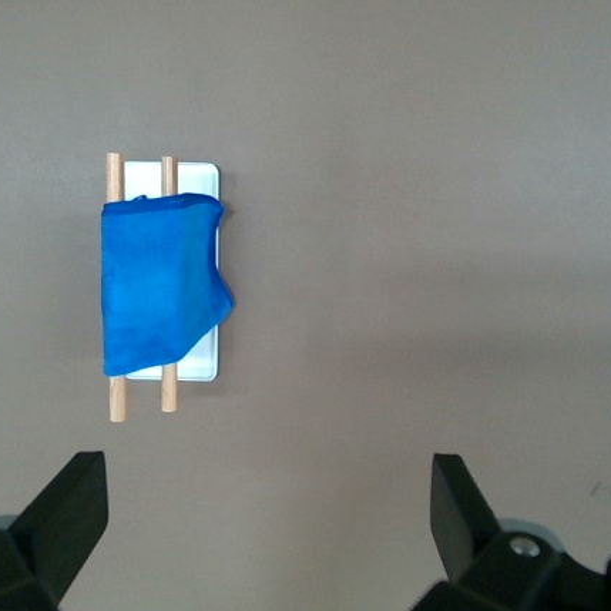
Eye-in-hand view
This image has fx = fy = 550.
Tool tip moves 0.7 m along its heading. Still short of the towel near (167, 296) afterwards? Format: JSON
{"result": false}

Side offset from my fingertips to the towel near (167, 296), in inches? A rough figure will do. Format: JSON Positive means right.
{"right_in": -5}

